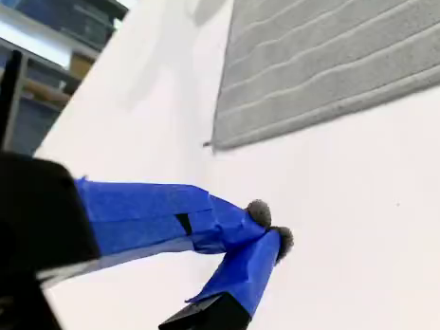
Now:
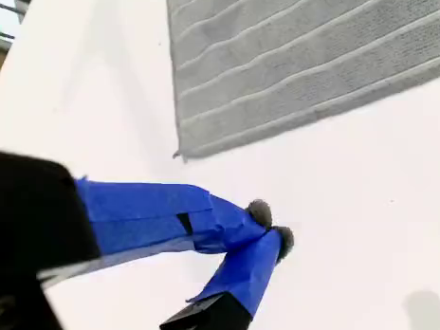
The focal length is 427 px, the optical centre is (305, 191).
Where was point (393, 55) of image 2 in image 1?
[424, 51]
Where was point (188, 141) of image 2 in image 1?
[220, 133]
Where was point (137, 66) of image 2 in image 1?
[196, 64]
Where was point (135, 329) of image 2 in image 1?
[131, 311]
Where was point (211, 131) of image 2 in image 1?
[243, 124]
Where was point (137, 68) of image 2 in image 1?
[196, 66]
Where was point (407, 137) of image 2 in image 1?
[424, 135]
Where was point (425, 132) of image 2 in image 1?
out of view
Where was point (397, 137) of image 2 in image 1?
[414, 135]
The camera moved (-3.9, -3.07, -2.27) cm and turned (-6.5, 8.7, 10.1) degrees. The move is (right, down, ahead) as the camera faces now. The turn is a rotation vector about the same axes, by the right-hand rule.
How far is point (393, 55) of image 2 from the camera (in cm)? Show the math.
Same point in image 1: (424, 51)
Lens distortion: small
Without the rotation = (424, 51) rotated by (6.5, -8.7, -10.1) degrees = (330, -14)
Parallax in y = -14 − 55 = -69 px
Pixels from centre = -14 − 191 = -205 px
Depth = (focal length × move down − pixels from centre × move ahead) / parallax = (427 × (-3.07) − (-205) × (-2.27)) / (-69) = (-1310.89 − 465.35) / (-69) = -1776.24 / (-69) = 25.7 cm
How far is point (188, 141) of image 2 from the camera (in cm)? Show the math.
Same point in image 1: (220, 133)
Lens distortion: small
Without the rotation = (220, 133) rotated by (6.5, -8.7, -10.1) degrees = (134, 102)
Parallax in x = 134 − 188 = -54 px
Pixels from centre = 134 − 305 = -171 px
Depth = (focal length × move right − pixels from centre × move ahead) / parallax = (427 × (-3.9) − (-171) × (-2.27)) / (-54) = (-1665.3 − 388.17) / (-54) = -2053.47 / (-54) = 38.0 cm
